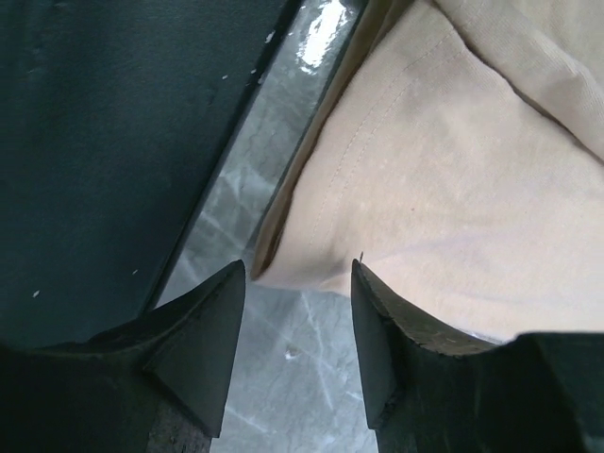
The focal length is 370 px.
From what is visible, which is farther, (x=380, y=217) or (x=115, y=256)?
(x=380, y=217)

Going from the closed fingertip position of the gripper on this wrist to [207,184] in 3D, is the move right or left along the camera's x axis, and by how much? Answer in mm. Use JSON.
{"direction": "left", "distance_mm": 35}

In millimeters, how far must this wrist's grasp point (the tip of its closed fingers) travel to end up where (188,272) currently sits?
47

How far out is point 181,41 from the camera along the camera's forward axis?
12.2 centimetres

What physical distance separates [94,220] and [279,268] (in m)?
0.08

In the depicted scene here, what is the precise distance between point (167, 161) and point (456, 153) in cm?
12.5

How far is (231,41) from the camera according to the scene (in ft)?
0.42

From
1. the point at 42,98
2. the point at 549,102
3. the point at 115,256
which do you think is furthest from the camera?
the point at 549,102

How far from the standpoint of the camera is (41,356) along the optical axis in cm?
4.2

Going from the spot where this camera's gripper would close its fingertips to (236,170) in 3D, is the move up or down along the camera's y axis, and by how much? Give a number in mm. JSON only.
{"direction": "up", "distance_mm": 40}

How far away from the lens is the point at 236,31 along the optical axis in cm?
12.6

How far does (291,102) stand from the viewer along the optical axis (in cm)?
14.1

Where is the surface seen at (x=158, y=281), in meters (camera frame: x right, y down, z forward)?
(-0.064, 0.024, 0.155)

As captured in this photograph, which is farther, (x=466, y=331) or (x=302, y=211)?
(x=466, y=331)

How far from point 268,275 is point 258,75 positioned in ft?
0.28

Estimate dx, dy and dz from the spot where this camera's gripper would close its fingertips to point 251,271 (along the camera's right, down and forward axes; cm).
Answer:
(-2.1, 0.2, 1.6)

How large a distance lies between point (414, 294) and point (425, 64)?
0.11m

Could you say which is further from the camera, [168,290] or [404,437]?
[168,290]

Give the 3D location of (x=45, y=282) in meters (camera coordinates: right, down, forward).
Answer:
(-0.101, 0.022, 0.141)

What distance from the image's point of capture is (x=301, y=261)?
0.17 metres

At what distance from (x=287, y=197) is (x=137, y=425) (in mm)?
105

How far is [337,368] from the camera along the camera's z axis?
0.20 meters

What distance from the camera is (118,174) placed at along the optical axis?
0.13 meters

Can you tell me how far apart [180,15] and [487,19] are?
0.12m

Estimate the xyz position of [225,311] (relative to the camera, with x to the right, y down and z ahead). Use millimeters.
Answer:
(-27, 28, 117)

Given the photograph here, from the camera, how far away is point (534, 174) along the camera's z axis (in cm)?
18.8

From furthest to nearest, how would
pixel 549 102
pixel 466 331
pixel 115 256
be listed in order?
1. pixel 466 331
2. pixel 549 102
3. pixel 115 256
